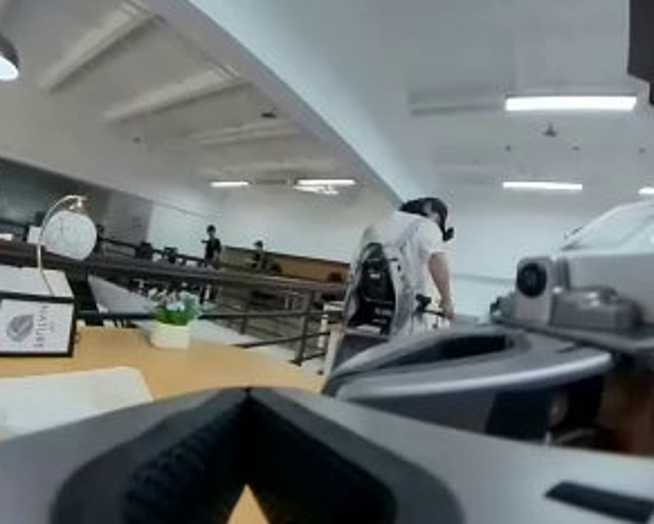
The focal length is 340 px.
Along the camera's viewing axis, the surface at (x=270, y=82) is 1.7 m out.
In camera coordinates, the surface at (x=64, y=408) has a depth of 0.3 m.
A string stretched from the surface at (x=234, y=160) to the surface at (x=270, y=82) would measure 4.5 m.
Going straight from the surface at (x=25, y=37) to the surface at (x=518, y=232) covers 8.1 m.
Comparing the surface at (x=234, y=160) with the surface at (x=95, y=37), the object at greater depth is the surface at (x=234, y=160).
Weighing the surface at (x=300, y=118) against the surface at (x=518, y=232) for camera distance, the nearer is the surface at (x=300, y=118).
In this image, the depth of the surface at (x=25, y=37) is roughly 2.6 m.
The surface at (x=300, y=118) lies at a distance from the surface at (x=95, y=37) of about 3.2 m.
